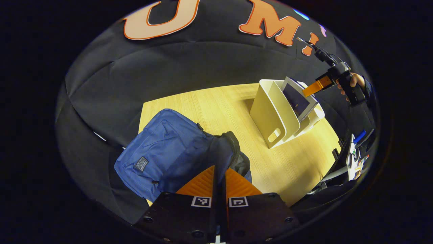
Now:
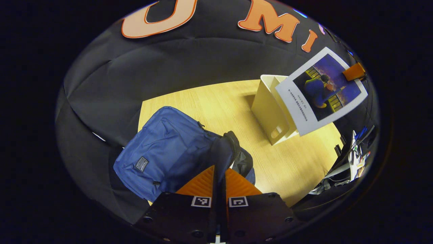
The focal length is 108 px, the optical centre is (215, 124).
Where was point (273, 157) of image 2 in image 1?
[269, 160]
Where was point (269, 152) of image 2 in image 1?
[266, 155]
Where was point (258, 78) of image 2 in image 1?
[257, 82]
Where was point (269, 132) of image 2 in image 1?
[267, 136]
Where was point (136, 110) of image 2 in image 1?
[137, 111]
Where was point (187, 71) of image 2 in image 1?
[188, 74]
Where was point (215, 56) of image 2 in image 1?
[216, 60]
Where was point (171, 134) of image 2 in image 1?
[171, 135]
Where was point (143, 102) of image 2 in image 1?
[144, 104]
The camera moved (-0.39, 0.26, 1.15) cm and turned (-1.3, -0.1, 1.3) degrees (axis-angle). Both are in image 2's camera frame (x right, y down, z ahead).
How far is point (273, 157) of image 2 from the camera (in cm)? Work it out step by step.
Same point in image 1: (269, 160)
Lens distortion: too large to triangulate
Depth by eye ≈ 34.3 cm
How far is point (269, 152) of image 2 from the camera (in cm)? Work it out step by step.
Same point in image 1: (266, 155)
Lens distortion: too large to triangulate
Depth by eye ≈ 35.5 cm
